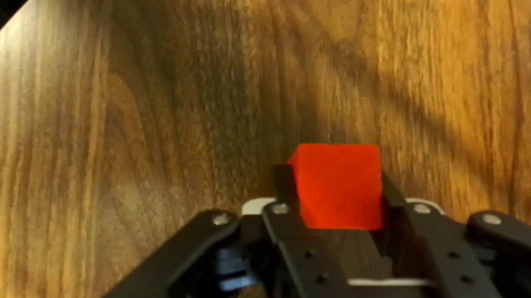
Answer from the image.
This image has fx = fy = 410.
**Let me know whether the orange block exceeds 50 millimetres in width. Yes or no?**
No.

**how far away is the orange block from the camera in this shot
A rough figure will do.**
~143 millimetres.

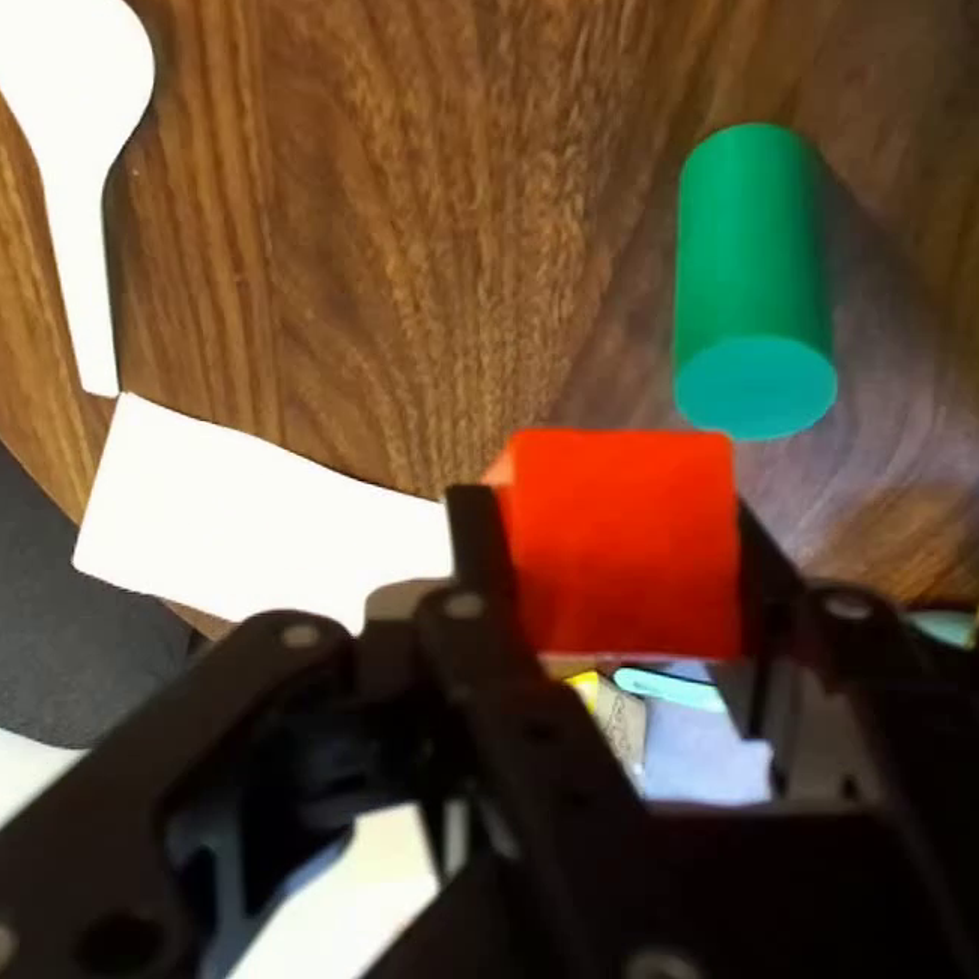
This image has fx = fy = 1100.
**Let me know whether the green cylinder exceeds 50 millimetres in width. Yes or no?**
No.

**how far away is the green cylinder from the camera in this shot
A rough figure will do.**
~193 millimetres.

